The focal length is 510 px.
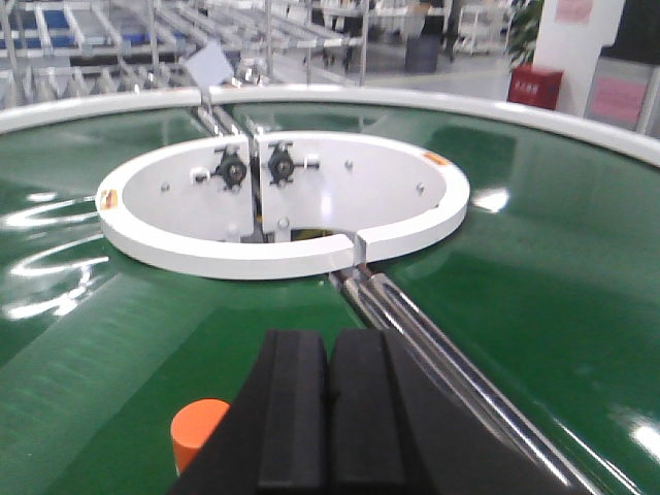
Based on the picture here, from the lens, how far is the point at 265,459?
3.11 inches

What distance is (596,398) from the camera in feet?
1.591

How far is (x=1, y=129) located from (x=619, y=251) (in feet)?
4.322

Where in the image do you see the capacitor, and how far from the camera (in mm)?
(198, 431), 347 mm

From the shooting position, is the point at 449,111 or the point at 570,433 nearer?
the point at 570,433

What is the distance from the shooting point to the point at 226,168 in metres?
1.068

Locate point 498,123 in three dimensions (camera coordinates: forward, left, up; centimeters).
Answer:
(140.7, -46.9, 29.8)

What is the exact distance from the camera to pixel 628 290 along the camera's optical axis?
0.657 meters

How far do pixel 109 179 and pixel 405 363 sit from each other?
2.798ft

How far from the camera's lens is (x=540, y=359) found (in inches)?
21.01

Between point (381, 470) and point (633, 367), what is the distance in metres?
0.551

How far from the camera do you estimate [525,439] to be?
440mm

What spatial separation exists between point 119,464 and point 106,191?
0.511 m

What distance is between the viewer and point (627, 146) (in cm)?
115.8

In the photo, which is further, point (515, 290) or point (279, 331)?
point (515, 290)

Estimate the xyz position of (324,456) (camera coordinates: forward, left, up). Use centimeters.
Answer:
(7.9, 0.1, -3.5)

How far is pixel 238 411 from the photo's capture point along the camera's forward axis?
91 mm

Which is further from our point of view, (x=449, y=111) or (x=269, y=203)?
(x=449, y=111)
